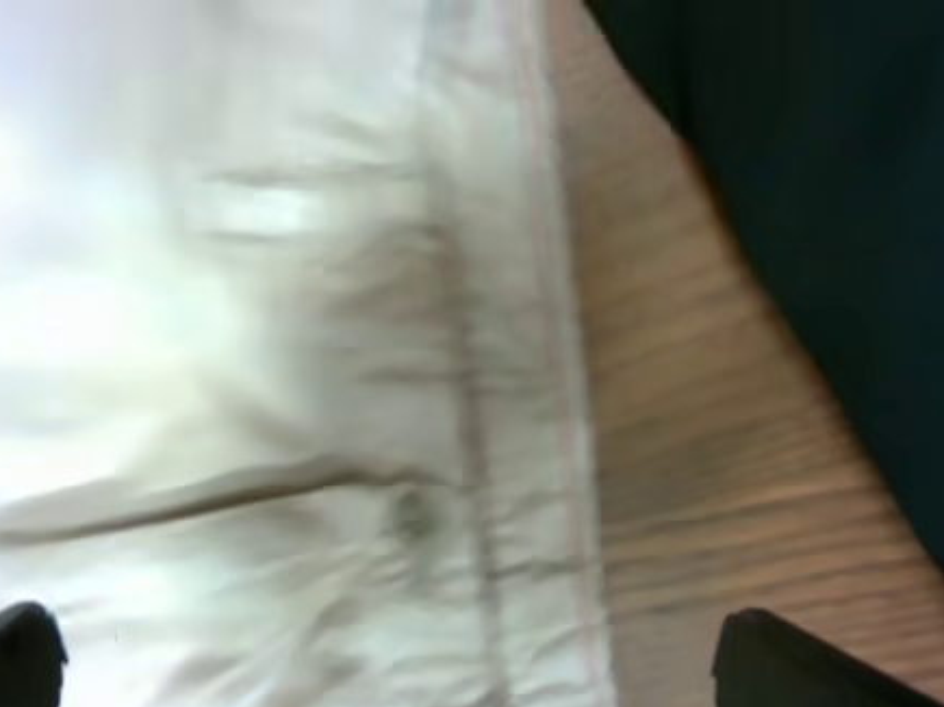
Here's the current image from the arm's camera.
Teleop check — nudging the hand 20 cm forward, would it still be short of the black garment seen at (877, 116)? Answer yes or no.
no

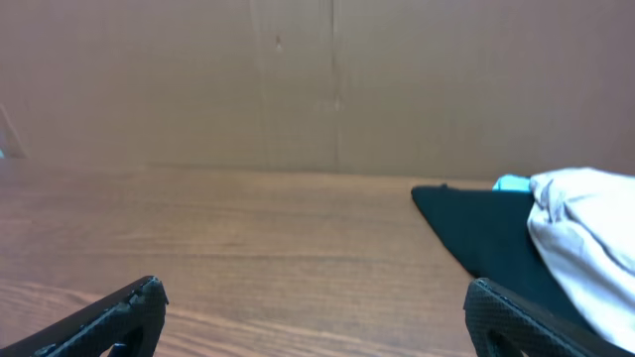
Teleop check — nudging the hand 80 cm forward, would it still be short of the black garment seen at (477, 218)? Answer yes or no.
no

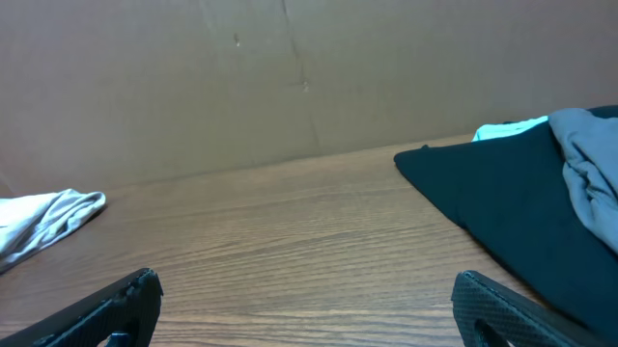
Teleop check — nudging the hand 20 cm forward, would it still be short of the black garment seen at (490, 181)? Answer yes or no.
yes

